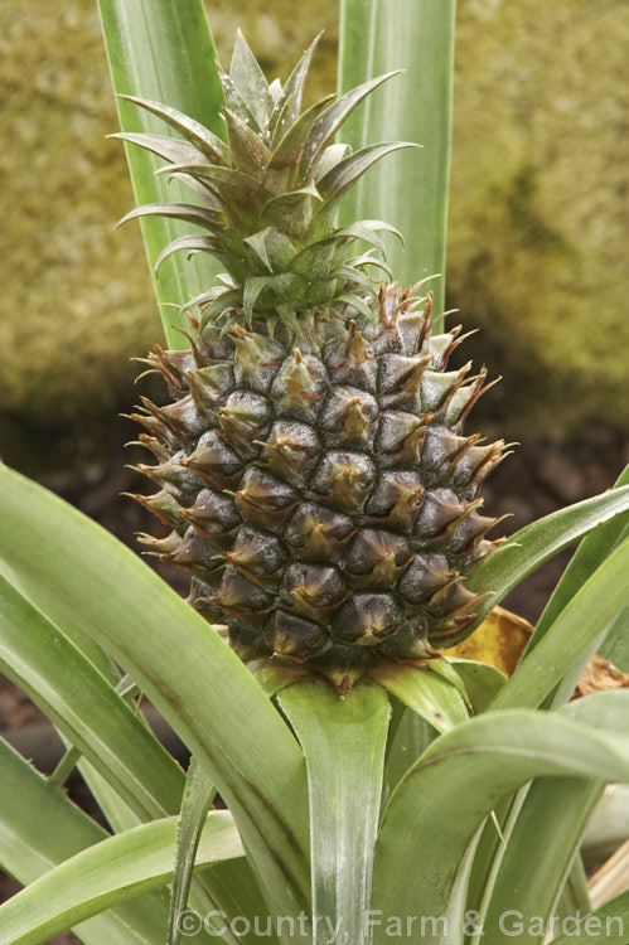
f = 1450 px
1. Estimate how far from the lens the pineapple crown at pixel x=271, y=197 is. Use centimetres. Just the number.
53.8
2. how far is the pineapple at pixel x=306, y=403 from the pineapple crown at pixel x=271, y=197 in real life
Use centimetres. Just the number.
7.8
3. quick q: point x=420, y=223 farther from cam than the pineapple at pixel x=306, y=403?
Yes
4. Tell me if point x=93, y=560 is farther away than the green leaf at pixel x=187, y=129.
No
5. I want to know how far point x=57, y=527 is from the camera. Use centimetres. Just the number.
43.5
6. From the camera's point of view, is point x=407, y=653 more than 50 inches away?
No
